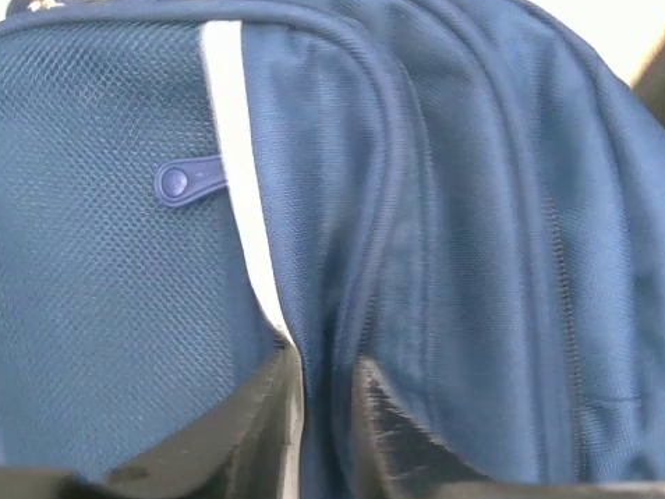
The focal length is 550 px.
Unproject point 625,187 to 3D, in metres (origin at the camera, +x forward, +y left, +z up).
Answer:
(0.148, -0.081, 0.017)

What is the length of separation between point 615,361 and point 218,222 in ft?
0.374

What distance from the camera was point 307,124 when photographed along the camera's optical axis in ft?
0.461

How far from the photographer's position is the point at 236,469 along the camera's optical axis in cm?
7.4

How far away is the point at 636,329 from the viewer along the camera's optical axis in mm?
147

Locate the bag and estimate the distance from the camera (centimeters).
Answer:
(522, 219), 14.2 centimeters

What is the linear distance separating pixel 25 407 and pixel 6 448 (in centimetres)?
1.5

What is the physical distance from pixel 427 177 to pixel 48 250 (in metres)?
0.105

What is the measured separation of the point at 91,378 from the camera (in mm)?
149

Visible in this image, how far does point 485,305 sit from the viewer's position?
143 mm

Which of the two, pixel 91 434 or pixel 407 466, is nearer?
pixel 407 466

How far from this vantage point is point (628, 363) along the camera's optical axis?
144 millimetres

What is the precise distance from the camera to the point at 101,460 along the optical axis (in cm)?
15.0

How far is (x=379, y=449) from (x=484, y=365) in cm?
6.8

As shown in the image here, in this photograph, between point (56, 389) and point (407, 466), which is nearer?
point (407, 466)

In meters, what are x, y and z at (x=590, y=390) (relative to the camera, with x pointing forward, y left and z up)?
(0.146, -0.072, -0.039)

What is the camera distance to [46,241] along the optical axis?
0.490ft
